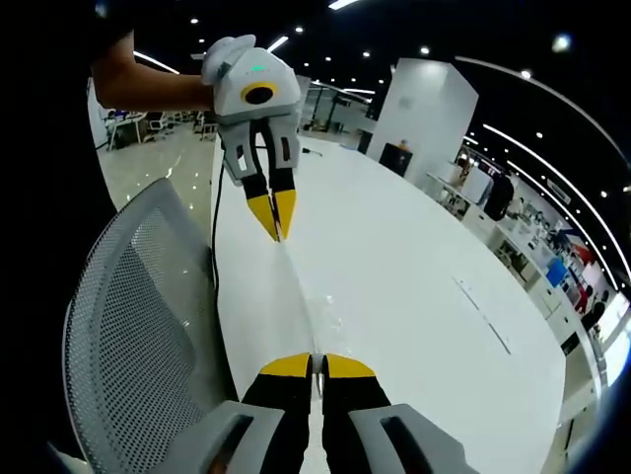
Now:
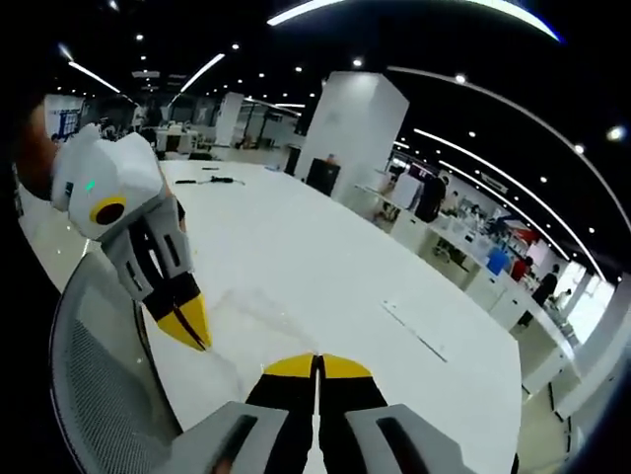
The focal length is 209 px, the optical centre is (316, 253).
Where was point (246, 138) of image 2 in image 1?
[315, 121]
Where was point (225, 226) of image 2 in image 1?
[305, 187]
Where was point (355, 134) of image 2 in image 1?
[427, 122]
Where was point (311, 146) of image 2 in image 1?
[382, 131]
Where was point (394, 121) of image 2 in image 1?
[465, 113]
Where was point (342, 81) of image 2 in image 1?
[412, 67]
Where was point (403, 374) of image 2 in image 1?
[473, 357]
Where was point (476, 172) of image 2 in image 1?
[542, 177]
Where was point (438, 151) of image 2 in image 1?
[506, 150]
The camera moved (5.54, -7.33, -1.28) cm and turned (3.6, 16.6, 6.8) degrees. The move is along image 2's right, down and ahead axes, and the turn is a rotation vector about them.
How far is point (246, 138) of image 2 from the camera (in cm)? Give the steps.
Match in image 1: (315, 121)
Lens distortion: too large to triangulate
Depth by eye ≈ 491.8 cm
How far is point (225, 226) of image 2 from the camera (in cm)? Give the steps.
Match in image 1: (305, 187)
Lens distortion: too large to triangulate
Depth by eye ≈ 66.1 cm
